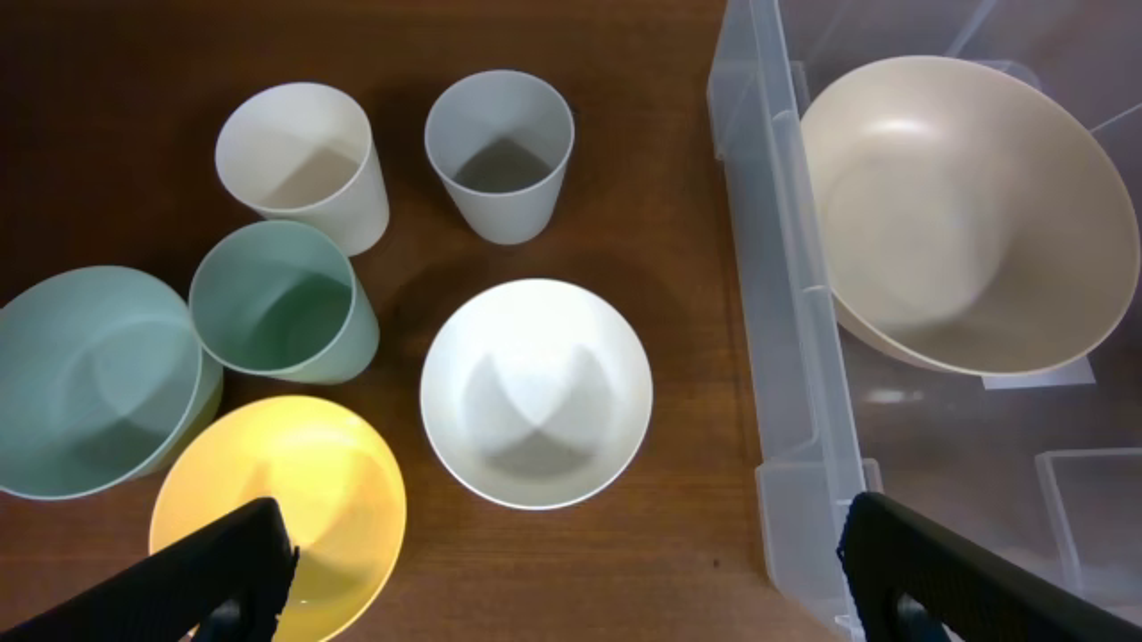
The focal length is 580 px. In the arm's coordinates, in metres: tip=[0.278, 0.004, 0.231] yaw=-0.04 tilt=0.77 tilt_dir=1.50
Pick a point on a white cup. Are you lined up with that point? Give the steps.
White cup: at (295, 152)
Going straight down, the gripper lands at: (555, 516)
Gap right in the picture ≈ -0.156 m
Gap up in the picture ≈ 0.201 m
Picture right, in the arm's axes = (cos(yaw), sin(yaw)) = (cos(-0.04), sin(-0.04)) = (0.999, -0.040)
Picture up, in the arm's axes = (-sin(yaw), cos(yaw)) = (0.040, 0.999)
Move = gap right * picture right + gap up * picture up = -0.156 * (0.999, -0.040) + 0.201 * (0.040, 0.999) = (-0.148, 0.207) m
Goal = tip + move = (0.278, 0.004) + (-0.148, 0.207) = (0.130, 0.211) m
Length of the move = sqrt((-0.148)^2 + 0.207^2) = 0.254 m
Lined up (within 0.02 m)? 0.254 >= 0.02, so no
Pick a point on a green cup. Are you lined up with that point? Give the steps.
Green cup: at (109, 373)
Going straight down, the gripper lands at: (555, 516)
Gap right in the picture ≈ -0.262 m
Gap up in the picture ≈ 0.076 m
Picture right, in the arm's axes = (cos(yaw), sin(yaw)) = (cos(-0.04), sin(-0.04)) = (0.999, -0.040)
Picture up, in the arm's axes = (-sin(yaw), cos(yaw)) = (0.040, 0.999)
Move = gap right * picture right + gap up * picture up = -0.262 * (0.999, -0.040) + 0.076 * (0.040, 0.999) = (-0.259, 0.086) m
Goal = tip + move = (0.278, 0.004) + (-0.259, 0.086) = (0.019, 0.090) m
Length of the move = sqrt((-0.259)^2 + 0.086^2) = 0.273 m
Lined up (within 0.02 m)? 0.273 >= 0.02, so no
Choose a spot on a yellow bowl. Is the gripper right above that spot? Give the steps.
Yellow bowl: at (291, 452)
Going straight down, the gripper lands at: (555, 516)
Gap right in the picture ≈ -0.149 m
Gap up in the picture ≈ 0.033 m
Picture right, in the arm's axes = (cos(yaw), sin(yaw)) = (cos(-0.04), sin(-0.04)) = (0.999, -0.040)
Picture up, in the arm's axes = (-sin(yaw), cos(yaw)) = (0.040, 0.999)
Move = gap right * picture right + gap up * picture up = -0.149 * (0.999, -0.040) + 0.033 * (0.040, 0.999) = (-0.148, 0.039) m
Goal = tip + move = (0.278, 0.004) + (-0.148, 0.039) = (0.130, 0.043) m
Length of the move = sqrt((-0.148)^2 + 0.039^2) = 0.153 m
Lined up (within 0.02 m)? 0.153 >= 0.02, so no
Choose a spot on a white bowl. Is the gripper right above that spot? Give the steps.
White bowl: at (537, 389)
Going straight down, the gripper lands at: (555, 516)
Gap right in the picture ≈ -0.012 m
Gap up in the picture ≈ 0.072 m
Picture right, in the arm's axes = (cos(yaw), sin(yaw)) = (cos(-0.04), sin(-0.04)) = (0.999, -0.040)
Picture up, in the arm's axes = (-sin(yaw), cos(yaw)) = (0.040, 0.999)
Move = gap right * picture right + gap up * picture up = -0.012 * (0.999, -0.040) + 0.072 * (0.040, 0.999) = (-0.009, 0.072) m
Goal = tip + move = (0.278, 0.004) + (-0.009, 0.072) = (0.269, 0.076) m
Length of the move = sqrt((-0.009)^2 + 0.072^2) = 0.073 m
Lined up (within 0.02 m)? 0.073 >= 0.02, so no
